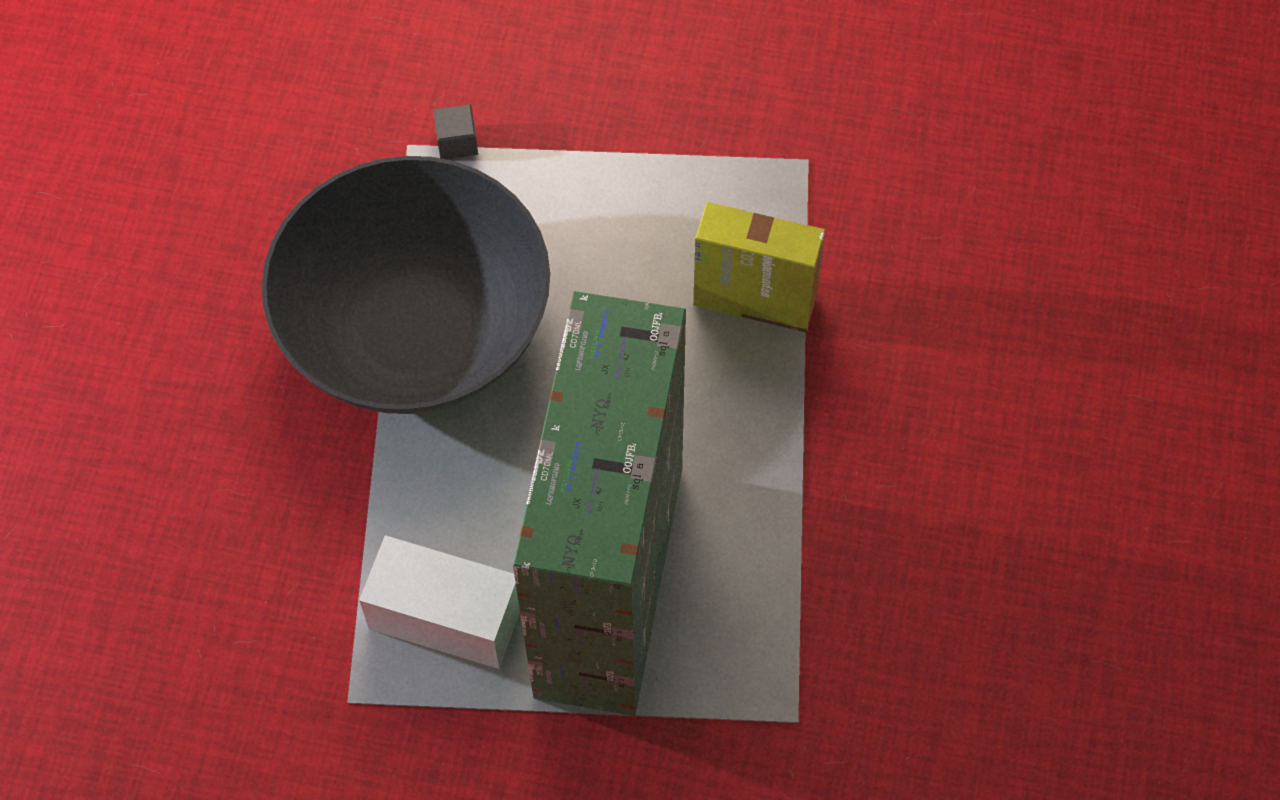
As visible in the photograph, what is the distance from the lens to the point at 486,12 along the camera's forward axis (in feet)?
5.130

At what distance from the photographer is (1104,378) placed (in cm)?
143.9

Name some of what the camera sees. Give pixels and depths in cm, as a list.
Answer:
- box (602, 502): 117.0 cm
- bowl (406, 284): 146.5 cm

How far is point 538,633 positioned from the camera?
1242 mm

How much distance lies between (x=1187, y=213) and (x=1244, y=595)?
26.6 centimetres

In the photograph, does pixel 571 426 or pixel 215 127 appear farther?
pixel 215 127

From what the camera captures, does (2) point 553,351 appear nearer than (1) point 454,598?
No

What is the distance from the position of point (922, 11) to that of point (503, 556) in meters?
0.486

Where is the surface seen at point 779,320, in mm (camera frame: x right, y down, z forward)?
(88, -50, 1447)

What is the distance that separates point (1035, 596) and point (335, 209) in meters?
0.498

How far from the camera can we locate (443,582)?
1328mm

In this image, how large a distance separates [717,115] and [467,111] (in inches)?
6.59

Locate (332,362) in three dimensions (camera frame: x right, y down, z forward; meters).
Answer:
(-0.192, -0.023, 1.428)

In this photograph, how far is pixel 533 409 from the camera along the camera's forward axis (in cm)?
143.1

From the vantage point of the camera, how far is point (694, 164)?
1508 mm

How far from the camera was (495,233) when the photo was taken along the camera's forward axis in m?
1.451

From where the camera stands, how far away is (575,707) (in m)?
1.346

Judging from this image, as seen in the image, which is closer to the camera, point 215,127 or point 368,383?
point 368,383
